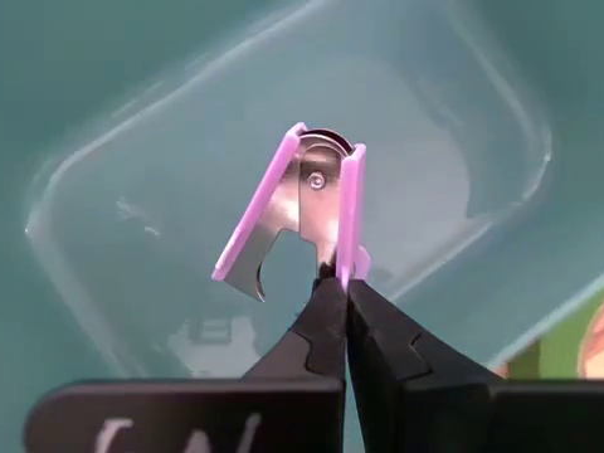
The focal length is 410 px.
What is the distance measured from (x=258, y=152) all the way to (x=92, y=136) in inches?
2.98

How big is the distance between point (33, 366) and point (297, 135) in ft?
0.408

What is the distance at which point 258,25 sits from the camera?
19.5 cm

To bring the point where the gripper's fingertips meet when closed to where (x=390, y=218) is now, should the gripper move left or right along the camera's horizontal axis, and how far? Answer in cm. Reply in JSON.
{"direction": "right", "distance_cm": 3.1}

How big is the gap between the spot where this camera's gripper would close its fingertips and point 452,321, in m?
0.077

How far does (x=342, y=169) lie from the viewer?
98 mm

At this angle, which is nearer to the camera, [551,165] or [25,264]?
[25,264]

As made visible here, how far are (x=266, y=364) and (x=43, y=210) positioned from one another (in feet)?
0.544

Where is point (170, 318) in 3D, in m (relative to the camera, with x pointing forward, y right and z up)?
(0.184, -0.059, -0.042)

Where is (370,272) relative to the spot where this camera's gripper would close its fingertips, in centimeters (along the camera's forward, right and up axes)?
(8.5, 2.1, -0.2)

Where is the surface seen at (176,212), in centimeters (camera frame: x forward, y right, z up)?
(19.1, -5.8, 0.7)

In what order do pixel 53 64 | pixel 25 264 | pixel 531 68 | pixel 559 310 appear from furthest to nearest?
pixel 531 68, pixel 25 264, pixel 53 64, pixel 559 310

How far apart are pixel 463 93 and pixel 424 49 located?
0.030m

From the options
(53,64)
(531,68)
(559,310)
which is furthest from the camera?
(531,68)

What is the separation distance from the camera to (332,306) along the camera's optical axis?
87mm

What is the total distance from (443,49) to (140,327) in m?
0.198

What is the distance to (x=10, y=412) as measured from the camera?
0.124 metres

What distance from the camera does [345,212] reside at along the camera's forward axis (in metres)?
0.101

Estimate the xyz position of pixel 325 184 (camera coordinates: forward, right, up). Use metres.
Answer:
(0.103, 0.006, 0.011)

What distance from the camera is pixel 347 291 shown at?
9.7cm

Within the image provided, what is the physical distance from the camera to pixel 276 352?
6.7cm

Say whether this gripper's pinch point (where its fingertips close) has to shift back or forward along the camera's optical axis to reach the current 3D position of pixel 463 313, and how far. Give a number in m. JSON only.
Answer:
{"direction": "forward", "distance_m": 0.056}

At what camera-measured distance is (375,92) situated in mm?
201

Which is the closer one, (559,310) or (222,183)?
(559,310)

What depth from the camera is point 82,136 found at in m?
0.184

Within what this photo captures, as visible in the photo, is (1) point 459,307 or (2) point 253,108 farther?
(2) point 253,108

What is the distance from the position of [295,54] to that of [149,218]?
106 millimetres
